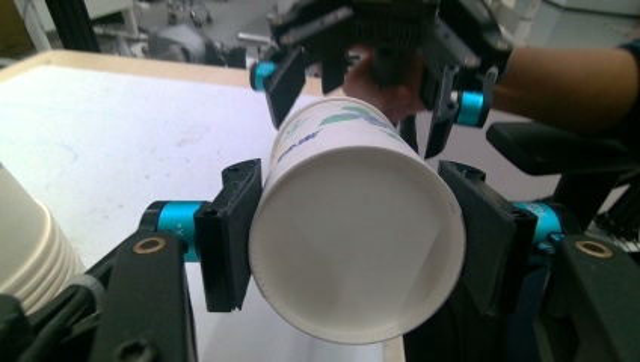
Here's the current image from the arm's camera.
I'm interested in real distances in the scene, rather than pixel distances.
> How far from the spot at pixel column 64, row 103 is the spot at pixel column 358, row 233?
19.1 inches
> What's the z-distance of the spot at pixel column 286, row 214 from the camera?
3.2 inches
> Say the depth of the spot at pixel column 135, row 157.
13.4 inches
> I need to know which of the spot at pixel column 358, row 184 and the spot at pixel column 32, row 130 is farther from the camera.
the spot at pixel column 32, row 130
> So how far is the spot at pixel column 551, row 237 from the spot at pixel column 286, row 214?
2.5 inches
> Less than 2 inches from the camera: is that where the spot at pixel column 358, row 233 is? Yes or no?
no
> What is the distance between the camera and the spot at pixel column 64, row 103?
16.3 inches
